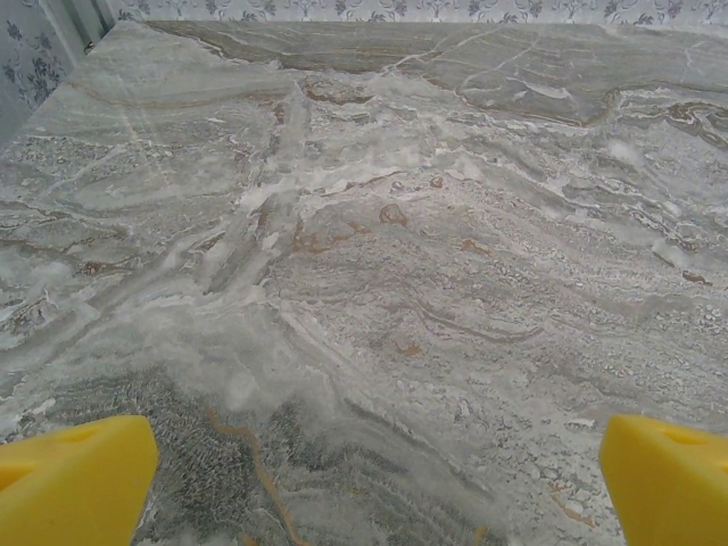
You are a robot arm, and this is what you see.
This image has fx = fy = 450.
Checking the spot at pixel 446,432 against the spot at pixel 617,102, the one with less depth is the spot at pixel 446,432.
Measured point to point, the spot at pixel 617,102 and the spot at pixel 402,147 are 5.8 in apart.
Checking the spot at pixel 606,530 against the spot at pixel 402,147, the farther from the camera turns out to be the spot at pixel 402,147.
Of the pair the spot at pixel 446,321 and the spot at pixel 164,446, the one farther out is the spot at pixel 446,321.
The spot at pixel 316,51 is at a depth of 13.0 in.
